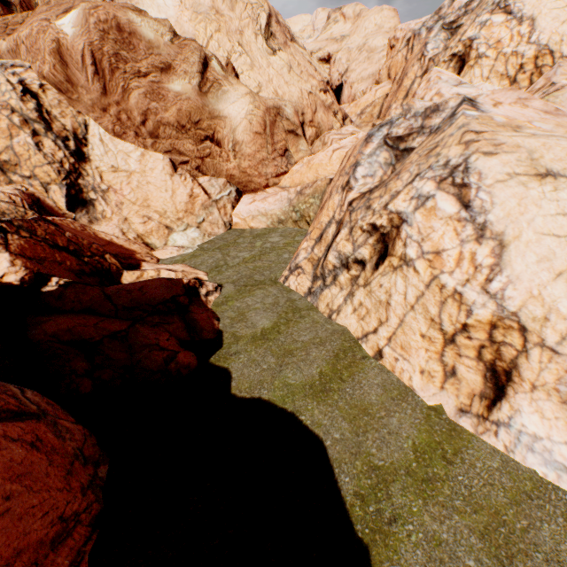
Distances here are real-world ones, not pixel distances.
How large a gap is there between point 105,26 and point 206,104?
6799 mm

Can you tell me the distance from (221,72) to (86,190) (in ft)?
41.1

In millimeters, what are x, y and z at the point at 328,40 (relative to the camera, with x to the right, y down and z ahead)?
(10544, -57313, 66812)

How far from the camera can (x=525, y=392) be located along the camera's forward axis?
21.1 ft

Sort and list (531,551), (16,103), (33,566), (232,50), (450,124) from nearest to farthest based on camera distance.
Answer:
(33,566), (531,551), (450,124), (16,103), (232,50)

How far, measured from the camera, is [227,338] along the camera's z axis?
10.5m

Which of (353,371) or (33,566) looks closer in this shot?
(33,566)

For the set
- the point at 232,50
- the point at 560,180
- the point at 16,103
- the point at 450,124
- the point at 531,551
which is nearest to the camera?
the point at 531,551

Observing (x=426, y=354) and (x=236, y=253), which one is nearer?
(x=426, y=354)

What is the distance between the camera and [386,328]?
8.91m

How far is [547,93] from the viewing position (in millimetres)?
18078

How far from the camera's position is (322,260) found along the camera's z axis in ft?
37.4

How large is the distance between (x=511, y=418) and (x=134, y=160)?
940 inches

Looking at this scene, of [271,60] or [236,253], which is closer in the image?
[236,253]

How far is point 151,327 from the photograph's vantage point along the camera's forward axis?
33.7 feet

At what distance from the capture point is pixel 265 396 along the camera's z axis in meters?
8.13

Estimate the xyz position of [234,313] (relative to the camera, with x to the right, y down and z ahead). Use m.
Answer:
(-2.06, 1.24, 11.86)

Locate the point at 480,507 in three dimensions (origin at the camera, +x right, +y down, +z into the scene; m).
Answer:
(3.87, 4.40, 5.57)

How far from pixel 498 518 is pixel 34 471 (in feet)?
27.3

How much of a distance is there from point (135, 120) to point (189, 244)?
9149mm

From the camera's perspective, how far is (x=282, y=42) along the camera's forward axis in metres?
25.9

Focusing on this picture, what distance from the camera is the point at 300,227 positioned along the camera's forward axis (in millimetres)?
20219

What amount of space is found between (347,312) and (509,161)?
6.16 metres
